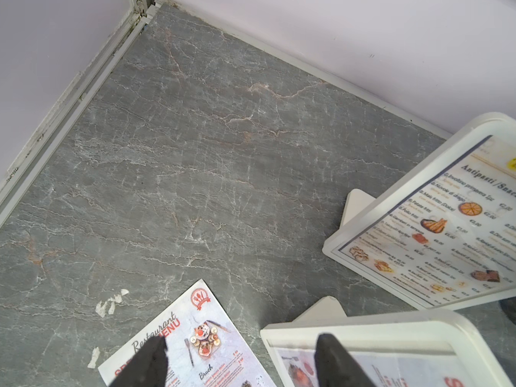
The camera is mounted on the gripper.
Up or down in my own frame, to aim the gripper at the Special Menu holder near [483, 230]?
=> down
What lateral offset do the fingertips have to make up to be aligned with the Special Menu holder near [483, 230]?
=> right by 22.2cm
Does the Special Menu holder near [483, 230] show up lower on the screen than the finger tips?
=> no
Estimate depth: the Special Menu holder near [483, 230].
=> 23.0cm
